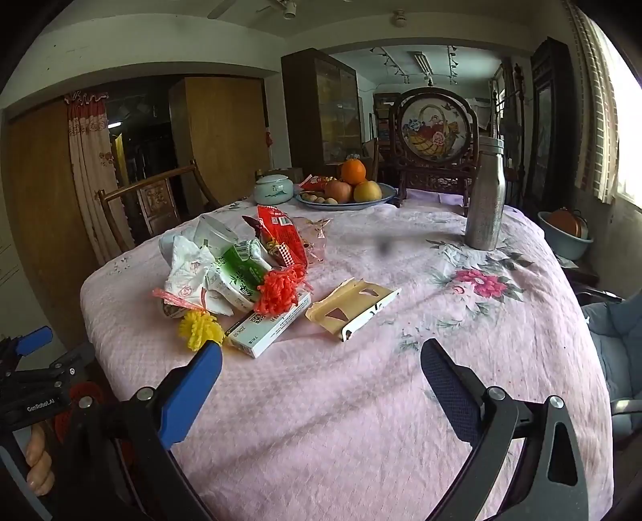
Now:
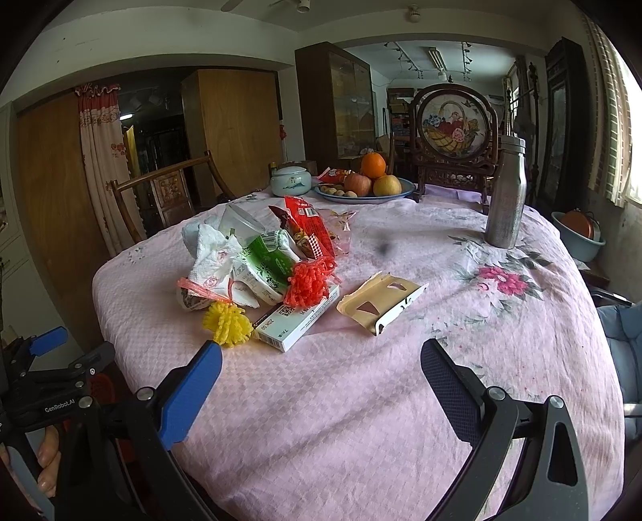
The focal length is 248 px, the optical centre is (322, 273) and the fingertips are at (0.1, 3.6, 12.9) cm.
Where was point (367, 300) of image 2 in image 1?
[337, 307]
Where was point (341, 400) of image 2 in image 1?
[307, 405]
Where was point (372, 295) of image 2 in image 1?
[342, 302]
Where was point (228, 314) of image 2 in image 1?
[201, 322]
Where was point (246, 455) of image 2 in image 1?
[215, 455]
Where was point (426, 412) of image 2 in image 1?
[393, 417]
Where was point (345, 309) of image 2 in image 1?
[314, 316]
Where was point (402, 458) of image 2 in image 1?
[366, 462]
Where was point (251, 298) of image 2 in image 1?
[225, 306]
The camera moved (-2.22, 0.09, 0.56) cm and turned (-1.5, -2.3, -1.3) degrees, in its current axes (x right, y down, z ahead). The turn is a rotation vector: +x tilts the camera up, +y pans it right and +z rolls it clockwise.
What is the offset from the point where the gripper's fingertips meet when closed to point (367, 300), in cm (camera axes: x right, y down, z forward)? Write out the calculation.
Same point in image 1: (337, 307)
Lens distortion: small
With the camera's turn undone = (337, 307) rotated by (1.5, 2.3, 1.3) degrees = (346, 301)
Disparity in x = 346 - 367 = -21 px
Pixels from centre = 346 - 322 = 24 px
Depth = (focal length × move right - pixels from centre × move ahead) / disparity = (248 × (-2.22) - 24 × 0.56) / (-21) = (-550.56 - 13.44) / (-21) = -564 / (-21) = 26.9 cm
Right of the camera ≈ 5.0 cm
Down from the camera ≈ 3.1 cm
From the fingertips = (right, down, depth) - fingertips = (5.0, 3.1, 26.9) - (0.1, 3.6, 12.9) = (4.9, -0.5, 14.0) cm
Between the fingers? no
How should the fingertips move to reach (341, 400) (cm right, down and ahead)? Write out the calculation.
Same point in image 1: (307, 405)
Lens distortion: too large to triangulate
Depth by eye ≈ 17.7 cm
Right of the camera ≈ 1.5 cm
Down from the camera ≈ 10.1 cm
From the fingertips = (right, down, depth) - fingertips = (1.5, 10.1, 17.7) - (0.1, 3.6, 12.9) = (1.4, 6.5, 4.8) cm
Between the fingers? no
